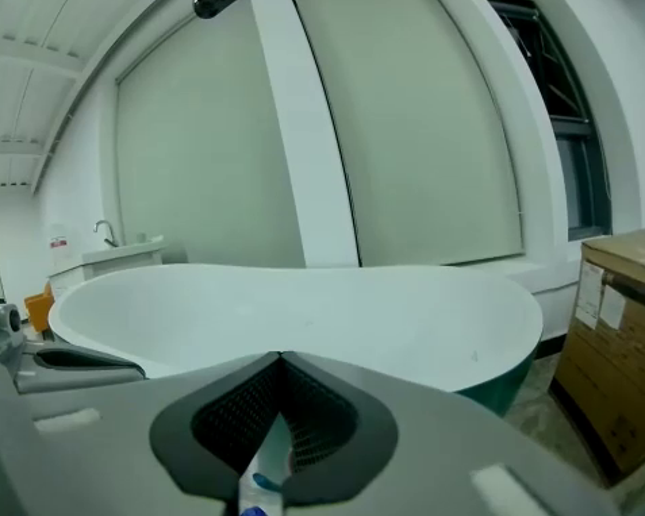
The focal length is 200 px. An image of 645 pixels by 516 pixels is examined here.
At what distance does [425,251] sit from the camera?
0.849 metres

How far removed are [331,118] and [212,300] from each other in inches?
36.25

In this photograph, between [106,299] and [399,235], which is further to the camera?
[399,235]

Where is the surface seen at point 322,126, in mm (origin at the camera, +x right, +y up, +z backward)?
(13, 500, -701)

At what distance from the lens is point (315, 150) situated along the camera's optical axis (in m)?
0.723

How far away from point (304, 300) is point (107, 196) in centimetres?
165.2

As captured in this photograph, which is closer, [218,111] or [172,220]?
[218,111]

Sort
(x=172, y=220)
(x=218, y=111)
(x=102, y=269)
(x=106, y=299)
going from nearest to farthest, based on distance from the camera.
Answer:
(x=106, y=299) < (x=102, y=269) < (x=218, y=111) < (x=172, y=220)

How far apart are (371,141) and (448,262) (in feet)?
1.994

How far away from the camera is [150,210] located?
102.5 cm

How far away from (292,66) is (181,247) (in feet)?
3.621

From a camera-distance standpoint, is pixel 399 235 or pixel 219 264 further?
pixel 219 264

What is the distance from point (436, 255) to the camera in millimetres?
843

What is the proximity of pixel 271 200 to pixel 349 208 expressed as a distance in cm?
36.9

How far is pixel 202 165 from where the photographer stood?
913mm

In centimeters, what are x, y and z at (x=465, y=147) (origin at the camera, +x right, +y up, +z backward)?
(61.8, 45.3, -73.5)

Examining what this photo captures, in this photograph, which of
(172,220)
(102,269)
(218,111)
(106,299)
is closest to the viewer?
(106,299)

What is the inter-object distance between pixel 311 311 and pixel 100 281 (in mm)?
793

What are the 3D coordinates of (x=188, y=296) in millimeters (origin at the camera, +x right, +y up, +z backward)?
(-542, -162, -717)

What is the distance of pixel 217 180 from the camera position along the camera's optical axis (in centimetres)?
91.4

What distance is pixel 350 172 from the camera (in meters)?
0.841

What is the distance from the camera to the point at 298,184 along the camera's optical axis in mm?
756

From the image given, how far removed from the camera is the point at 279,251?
0.927 metres
